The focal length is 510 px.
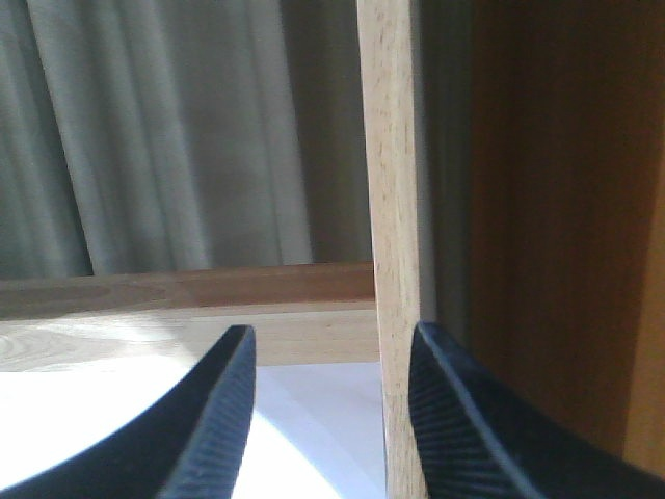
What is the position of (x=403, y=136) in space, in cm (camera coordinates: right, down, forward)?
(2.0, -2.7, 14.3)

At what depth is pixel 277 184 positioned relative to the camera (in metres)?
0.621

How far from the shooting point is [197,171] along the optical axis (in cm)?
62.3

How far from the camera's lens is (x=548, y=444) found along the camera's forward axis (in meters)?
0.069

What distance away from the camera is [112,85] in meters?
0.587

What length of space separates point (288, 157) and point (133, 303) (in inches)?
9.75

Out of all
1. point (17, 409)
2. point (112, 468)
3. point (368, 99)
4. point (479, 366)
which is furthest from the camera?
point (17, 409)

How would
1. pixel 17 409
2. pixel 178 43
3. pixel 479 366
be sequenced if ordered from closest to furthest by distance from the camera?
1. pixel 479 366
2. pixel 17 409
3. pixel 178 43

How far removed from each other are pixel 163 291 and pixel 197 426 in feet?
1.415

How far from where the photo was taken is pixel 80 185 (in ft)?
2.059

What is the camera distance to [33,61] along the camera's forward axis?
57.1 cm

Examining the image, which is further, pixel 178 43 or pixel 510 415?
pixel 178 43

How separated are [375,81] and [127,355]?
0.326 metres

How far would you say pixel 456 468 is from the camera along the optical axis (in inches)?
3.22

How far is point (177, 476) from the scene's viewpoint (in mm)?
63

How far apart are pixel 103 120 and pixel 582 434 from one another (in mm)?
576

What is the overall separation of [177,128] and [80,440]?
375 millimetres

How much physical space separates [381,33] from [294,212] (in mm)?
501

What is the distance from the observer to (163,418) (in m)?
0.077

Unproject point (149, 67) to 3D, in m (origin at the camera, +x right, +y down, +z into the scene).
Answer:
(-0.205, -0.188, 0.579)

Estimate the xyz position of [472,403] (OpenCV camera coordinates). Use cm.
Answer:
(2.2, 2.7, 8.0)

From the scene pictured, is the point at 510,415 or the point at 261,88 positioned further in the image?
the point at 261,88
